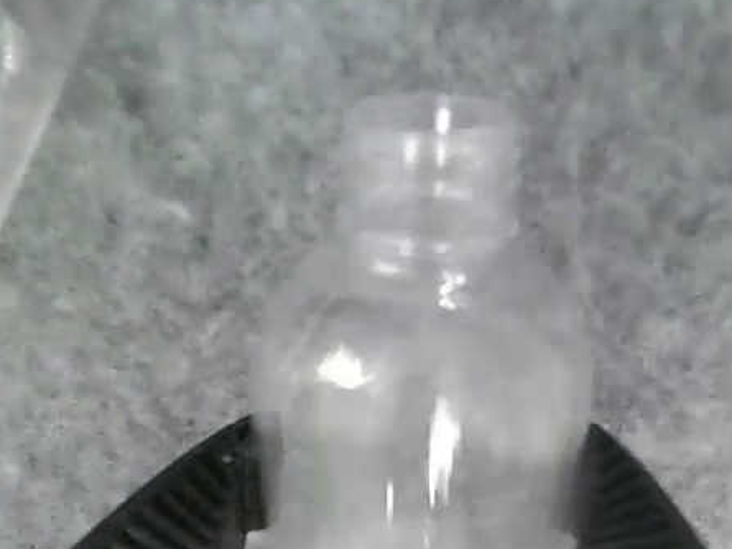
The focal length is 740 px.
- Estimate how far from the lens pixel (22, 405) is.
- Depth: 14.4 cm.
- Tell me how far into the scene pixel (727, 270) sits, measured from the camera.
- The camera is 13.6 cm from pixel (727, 270).
- Based on this photo, what's the distance between pixel (367, 0) and pixel (486, 433)?
- roughly 7.5 cm
- Which one is more in the foreground, pixel (482, 168) or pixel (69, 449)?
- That would be pixel (482, 168).
- Give the 3D distance separating pixel (22, 405) and pixel (69, 449).
- ~1.3 cm
- How much distance separates the camera from pixel (704, 237)?
- I'd say 13.4 cm.
- Estimate how far from the lens pixel (367, 0) is.
- The depth is 12.0 cm.
